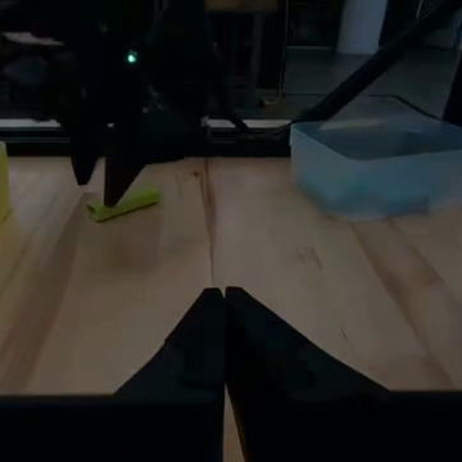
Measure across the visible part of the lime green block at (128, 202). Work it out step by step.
Actual size: about 7.7 cm
Edges: (90, 213), (159, 194)
Size in the image = sqrt((159 - 90)^2 + (213 - 194)^2) = 72 px
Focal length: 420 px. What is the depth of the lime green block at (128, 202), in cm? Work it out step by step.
Depth = focal length * actual size / size in the image = 420 * 7.7 / 72 = 44.9 cm
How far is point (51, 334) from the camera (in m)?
0.278
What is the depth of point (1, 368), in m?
0.252
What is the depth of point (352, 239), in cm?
38.2
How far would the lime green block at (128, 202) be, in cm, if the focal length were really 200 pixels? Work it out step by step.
Depth = focal length * actual size / size in the image = 200 * 7.7 / 72 = 21.4 cm
